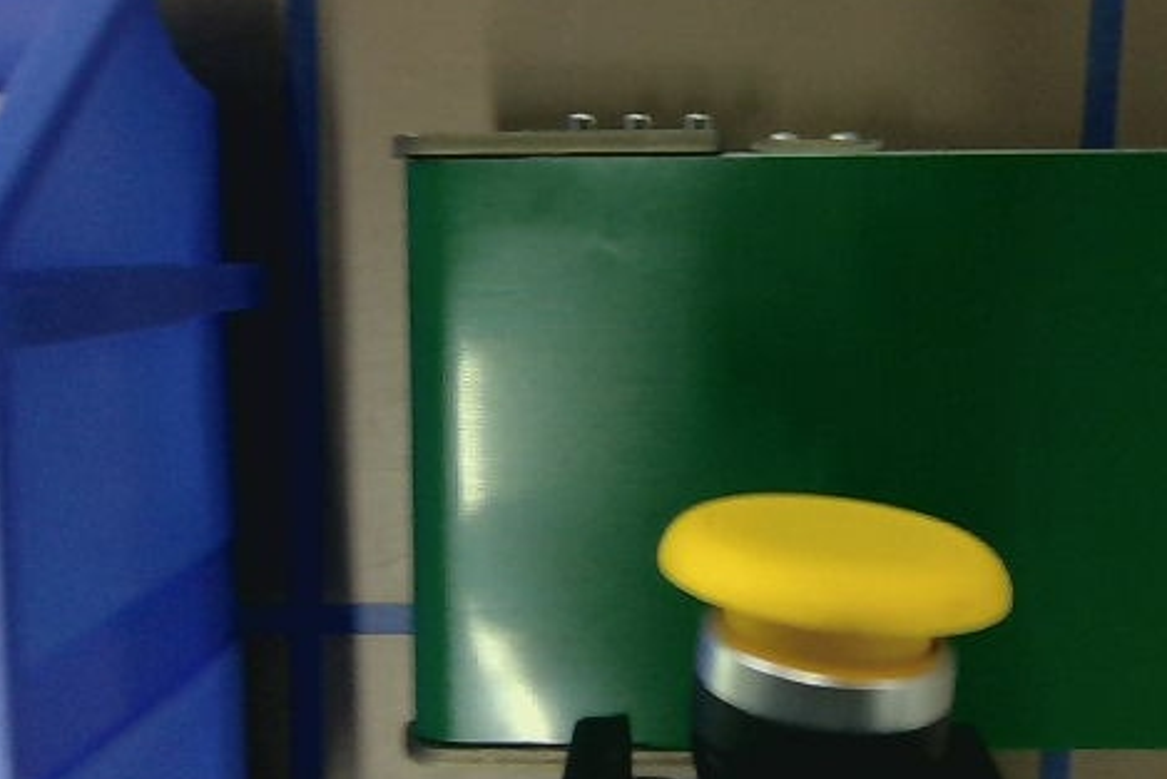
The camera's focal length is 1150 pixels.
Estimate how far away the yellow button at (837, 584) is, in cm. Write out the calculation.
True size ~ 4.9 cm
Opposite edges: (660, 559), (1008, 609)
Size in the image = sqrt((1008 - 660)**2 + (609 - 559)**2) = 352 px
Depth = focal length * true size / size in the image = 1150 * 4.9 / 352 = 16.0 cm
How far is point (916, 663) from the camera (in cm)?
15.3
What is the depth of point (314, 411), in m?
0.36
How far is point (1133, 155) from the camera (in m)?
0.28
